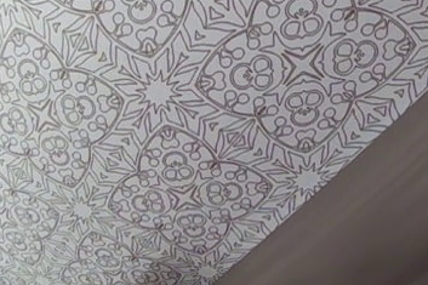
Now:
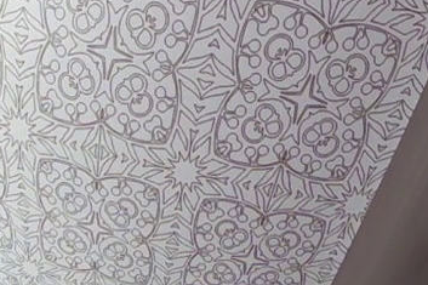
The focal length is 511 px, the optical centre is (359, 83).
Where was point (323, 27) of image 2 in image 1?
[351, 4]
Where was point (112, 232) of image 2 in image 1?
[59, 125]
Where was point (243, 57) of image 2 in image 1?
[263, 3]
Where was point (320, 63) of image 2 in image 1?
[333, 37]
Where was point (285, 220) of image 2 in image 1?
[235, 171]
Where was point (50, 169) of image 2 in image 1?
[21, 41]
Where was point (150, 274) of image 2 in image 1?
[81, 179]
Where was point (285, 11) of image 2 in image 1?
out of view
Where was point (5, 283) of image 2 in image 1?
out of view
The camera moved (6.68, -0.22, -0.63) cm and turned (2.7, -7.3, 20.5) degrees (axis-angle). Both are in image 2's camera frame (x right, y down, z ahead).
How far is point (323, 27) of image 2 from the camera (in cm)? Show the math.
In image 1: (351, 4)
Lens distortion: small
Corrected for the turn = (351, 4) rotated by (-2.7, 7.3, -20.5) degrees = (392, 24)
Parallax in x = 392 - 323 = 69 px
Pixels from centre = 392 - 359 = 33 px
Depth = (focal length * move right - pixels from centre * move ahead) / parallax = (511 * 6.68 - 33 * (-0.63)) / 69 = (3413.48 - (-20.79)) / 69 = 3434.27 / 69 = 49.8 cm
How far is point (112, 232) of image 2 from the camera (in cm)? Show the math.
In image 1: (59, 125)
Lens distortion: too large to triangulate
Depth by eye ~ 56.3 cm
